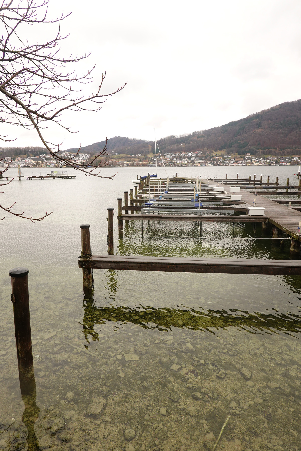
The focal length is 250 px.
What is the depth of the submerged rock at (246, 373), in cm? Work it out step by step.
Opposite edges: (240, 369), (250, 377)
Real size: about 24.1 cm
Apparent size = sqrt((250 - 240)^2 + (377 - 369)^2) = 13 px
Depth = focal length * real size / apparent size = 250 * 24.1 / 13 = 463.5 cm
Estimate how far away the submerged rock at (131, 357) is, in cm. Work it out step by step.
Opposite edges: (124, 357), (138, 356)
Real size: about 28.0 cm
Apparent size = sqrt((138 - 124)^2 + (357 - 356)^2) = 14 px
Depth = focal length * real size / apparent size = 250 * 28.0 / 14 = 500.0 cm
